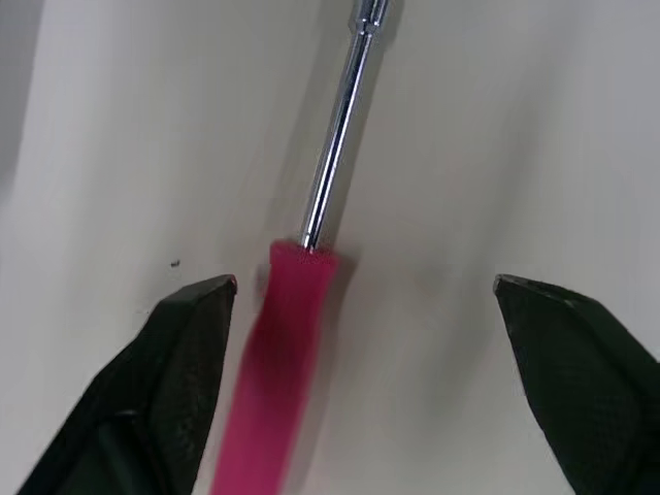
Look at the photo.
dist the pink-handled screwdriver at x=284, y=352 to the surface at x=174, y=208 (cm)?
approx. 4.7 cm
Depth to the pink-handled screwdriver at x=284, y=352, please. (Unit: cm)
approx. 10.2 cm
distance from camera to the surface at x=268, y=158 (cm)?
approx. 10.4 cm
Where along the depth axis is the surface at x=235, y=203, counting from the camera (cm)?
approx. 10.6 cm
Find the depth of the surface at x=174, y=208. (Unit: cm)
approx. 10.7 cm
How far does the surface at x=344, y=231 lie from the point of view of this shot (cm)?
approx. 10.6 cm
